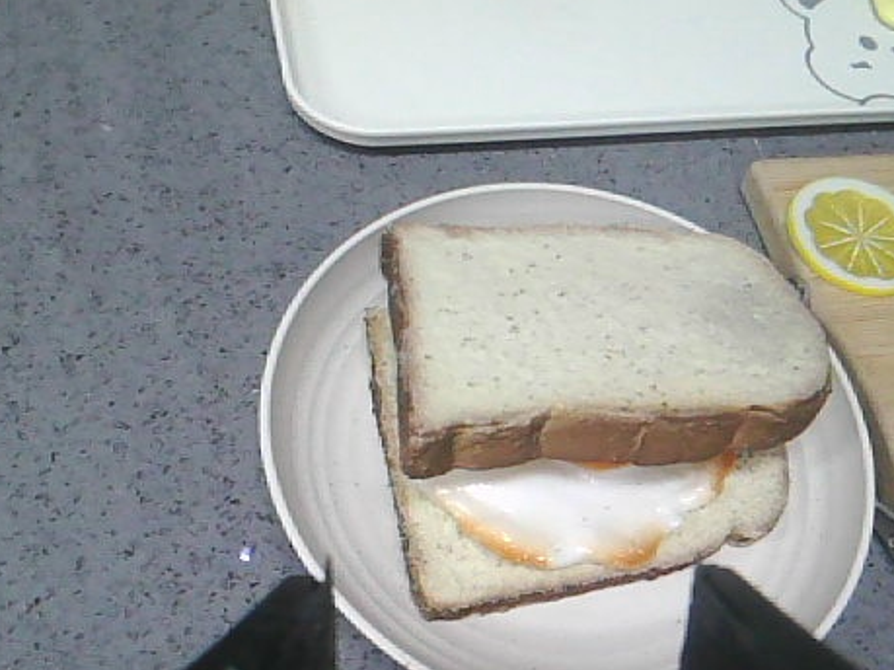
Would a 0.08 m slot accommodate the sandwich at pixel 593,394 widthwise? no
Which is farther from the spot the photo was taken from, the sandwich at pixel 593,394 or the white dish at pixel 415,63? white dish
